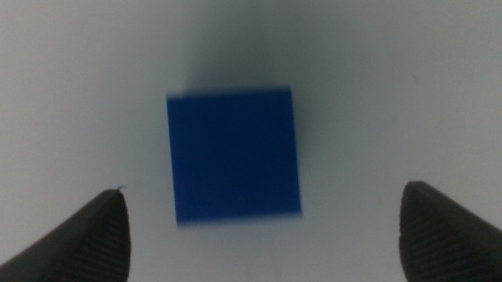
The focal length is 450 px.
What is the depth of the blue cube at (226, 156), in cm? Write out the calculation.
True size ≈ 5.1 cm
Edges: (172, 160), (295, 151)
Size in the image = √((295 − 172)² + (160 − 151)²) = 123 px
Depth = focal length × true size / size in the image = 450 × 5.1 / 123 = 18.7 cm
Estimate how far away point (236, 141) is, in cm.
18.3
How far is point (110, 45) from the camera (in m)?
0.223
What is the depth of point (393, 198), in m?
0.226
